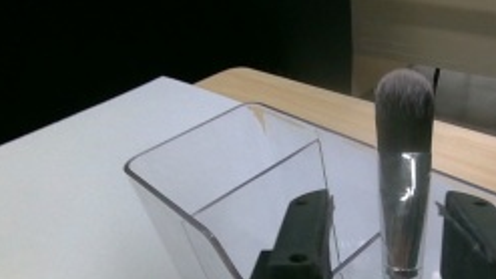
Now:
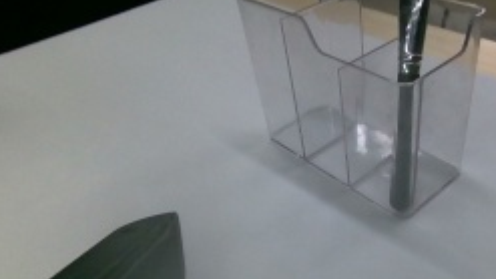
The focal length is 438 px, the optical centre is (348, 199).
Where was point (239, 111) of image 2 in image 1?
[175, 277]
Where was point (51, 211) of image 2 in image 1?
out of view
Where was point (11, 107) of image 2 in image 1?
out of view
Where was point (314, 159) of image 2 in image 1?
out of view
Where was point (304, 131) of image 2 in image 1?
out of view
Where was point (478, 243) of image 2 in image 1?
out of view
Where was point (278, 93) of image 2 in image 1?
out of view
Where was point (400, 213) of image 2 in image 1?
out of view
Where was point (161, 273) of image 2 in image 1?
on the gripper
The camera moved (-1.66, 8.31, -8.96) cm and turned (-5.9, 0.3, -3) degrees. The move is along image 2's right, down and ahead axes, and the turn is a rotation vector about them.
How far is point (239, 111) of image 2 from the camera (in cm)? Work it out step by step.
Same point in image 1: (175, 277)
Lens distortion: small
With the camera's turn undone = (175, 277) rotated by (5.9, -0.3, 3) degrees = (172, 222)
Shift in y = 222 - 111 = 111 px
Pixels from centre = 222 - 199 = 23 px
Depth = (focal length * move down - pixels from centre * move ahead) / shift = (438 * 8.31 - 23 * (-8.96)) / 111 = (3639.78 - (-206.08)) / 111 = 3845.86 / 111 = 34.6 cm
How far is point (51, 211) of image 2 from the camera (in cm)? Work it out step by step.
Same point in image 1: out of view, so can't triangulate
Depth: about 27.2 cm
